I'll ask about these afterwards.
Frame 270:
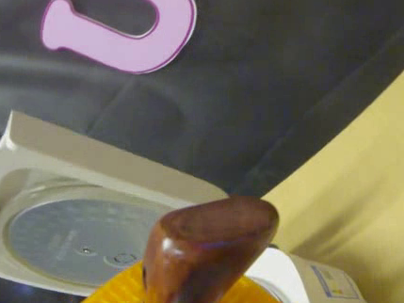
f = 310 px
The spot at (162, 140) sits 61.1 cm from the camera.
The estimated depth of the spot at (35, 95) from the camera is 54.0 cm.
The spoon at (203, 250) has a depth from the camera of 7.2 cm.
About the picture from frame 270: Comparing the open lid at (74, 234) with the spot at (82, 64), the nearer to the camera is the open lid at (74, 234).
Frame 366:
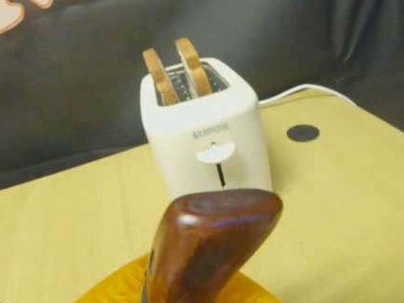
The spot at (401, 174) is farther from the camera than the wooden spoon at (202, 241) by 28.2 cm.
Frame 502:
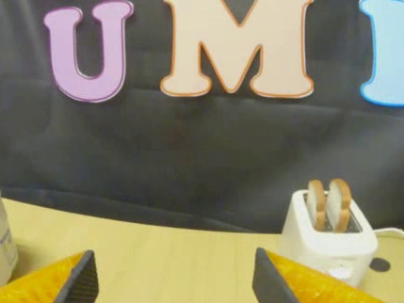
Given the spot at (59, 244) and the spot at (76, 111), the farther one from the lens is the spot at (76, 111).
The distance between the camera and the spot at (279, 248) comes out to 61.4 cm.
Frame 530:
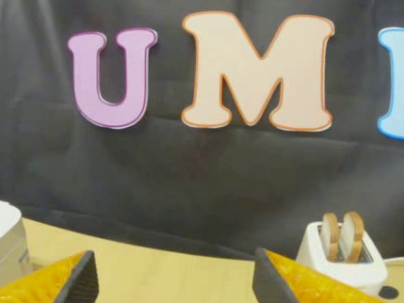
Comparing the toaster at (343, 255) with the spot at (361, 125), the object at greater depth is the spot at (361, 125).
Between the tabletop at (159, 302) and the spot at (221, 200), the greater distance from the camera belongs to the spot at (221, 200).
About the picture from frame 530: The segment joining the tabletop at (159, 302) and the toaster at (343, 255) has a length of 35.0 cm.
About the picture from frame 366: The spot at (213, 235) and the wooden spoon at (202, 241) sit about 0.3 cm from each other.
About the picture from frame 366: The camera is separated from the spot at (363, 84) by 62.8 cm.
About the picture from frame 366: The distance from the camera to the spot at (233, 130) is 29.7 cm.
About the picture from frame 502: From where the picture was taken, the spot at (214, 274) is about 53.8 cm away.
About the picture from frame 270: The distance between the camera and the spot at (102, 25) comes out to 46.0 cm.
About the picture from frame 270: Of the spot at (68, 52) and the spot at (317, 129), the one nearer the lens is the spot at (68, 52).
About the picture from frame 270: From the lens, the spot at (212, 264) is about 7.5 cm away.
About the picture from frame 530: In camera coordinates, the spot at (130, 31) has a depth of 69.8 cm.
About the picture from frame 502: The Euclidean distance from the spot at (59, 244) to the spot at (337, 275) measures 54.5 cm.
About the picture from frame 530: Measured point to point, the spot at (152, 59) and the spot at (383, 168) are 66.7 cm apart.
